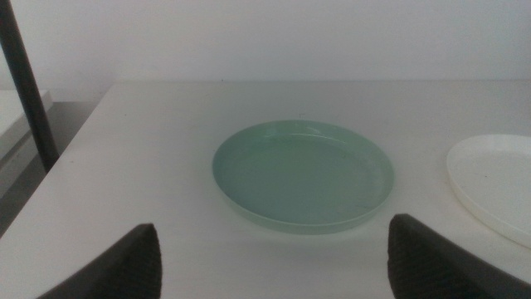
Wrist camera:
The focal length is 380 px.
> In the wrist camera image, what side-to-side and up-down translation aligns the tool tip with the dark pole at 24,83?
Left by 240 millimeters, up by 0 millimeters.
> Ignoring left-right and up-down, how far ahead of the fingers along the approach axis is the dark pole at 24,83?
269 millimeters.
